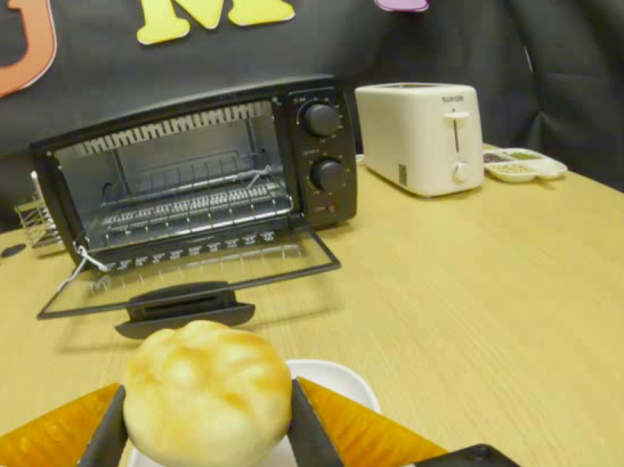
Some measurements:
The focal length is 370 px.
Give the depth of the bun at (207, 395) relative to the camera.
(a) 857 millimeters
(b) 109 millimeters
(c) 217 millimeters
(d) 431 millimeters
b
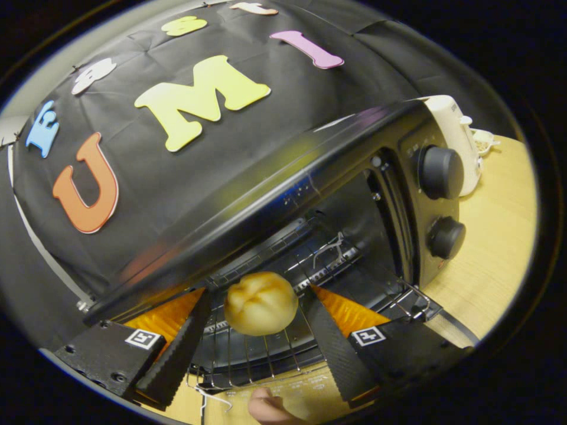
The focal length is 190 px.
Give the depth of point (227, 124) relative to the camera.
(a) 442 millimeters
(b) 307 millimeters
a
